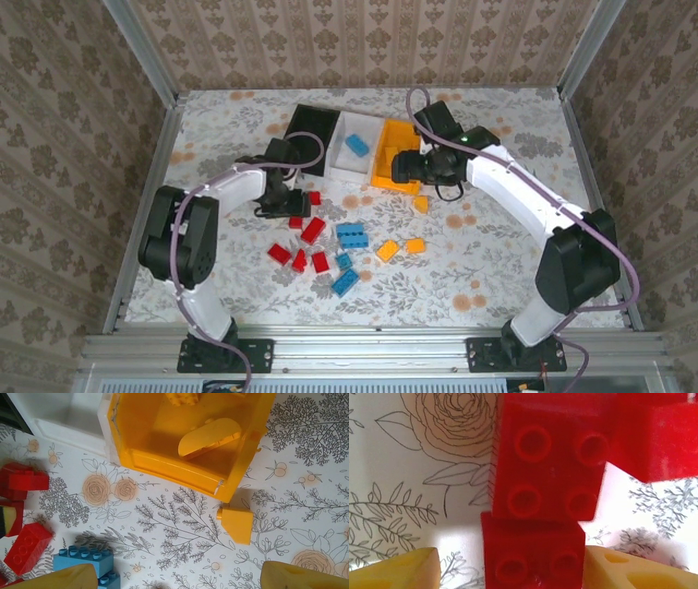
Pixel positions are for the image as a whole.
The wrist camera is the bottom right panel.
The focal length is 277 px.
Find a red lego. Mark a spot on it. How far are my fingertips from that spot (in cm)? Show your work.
Where the fingertips would meet: at (510, 558), depth ≈ 9.4 cm
Red lego: at (532, 578), depth ≈ 8.6 cm
Ahead = object depth - fingertip depth = 8.6 - 9.4 = -0.8 cm
Right of the fingertips ≈ 0.7 cm
Down from the fingertips ≈ 0.3 cm
Distance = √(ahead² + right² + down²) = √((-0.8)² + 0.7² + 0.3²) = 1.1 cm
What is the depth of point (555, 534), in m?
0.084
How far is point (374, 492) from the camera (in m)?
0.092
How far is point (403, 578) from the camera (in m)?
0.069
